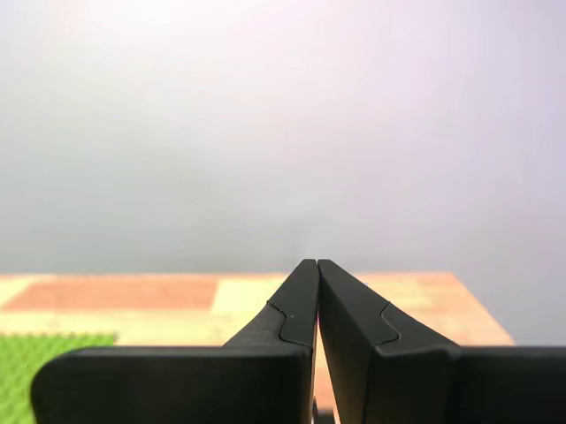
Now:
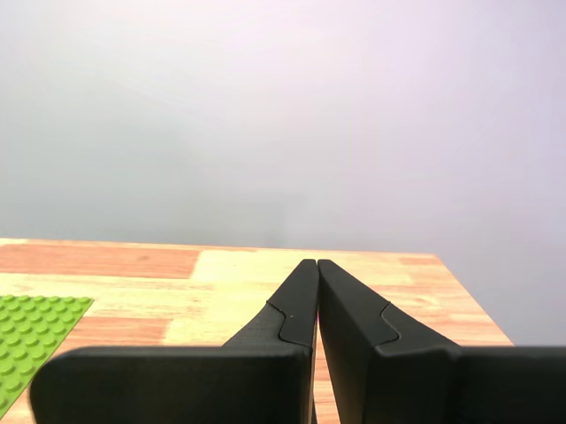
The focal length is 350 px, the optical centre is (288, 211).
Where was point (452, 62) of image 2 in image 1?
[455, 80]
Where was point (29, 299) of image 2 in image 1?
[59, 335]
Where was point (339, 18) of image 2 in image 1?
[341, 46]
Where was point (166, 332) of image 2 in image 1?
hidden
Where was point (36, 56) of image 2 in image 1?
[60, 103]
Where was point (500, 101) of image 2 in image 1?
[508, 114]
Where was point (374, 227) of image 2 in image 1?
[390, 246]
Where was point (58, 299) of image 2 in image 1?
[86, 335]
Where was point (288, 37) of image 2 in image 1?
[294, 68]
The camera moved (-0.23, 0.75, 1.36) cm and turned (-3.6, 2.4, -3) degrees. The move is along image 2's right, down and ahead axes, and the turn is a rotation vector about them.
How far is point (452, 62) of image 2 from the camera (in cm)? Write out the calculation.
In image 1: (455, 80)
Lens distortion: small
Corrected for the turn = (455, 80) rotated by (3.6, -2.4, 3) degrees = (448, 66)
Shift in x = 448 - 452 = -4 px, too small to triangulate
Depth ≈ 92.6 cm
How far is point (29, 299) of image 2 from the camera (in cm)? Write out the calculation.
In image 1: (59, 335)
Lens distortion: small
Corrected for the turn = (59, 335) rotated by (3.6, -2.4, 3) degrees = (36, 301)
Shift in x = 36 - 29 = 7 px, too small to triangulate
Depth ≈ 38.9 cm
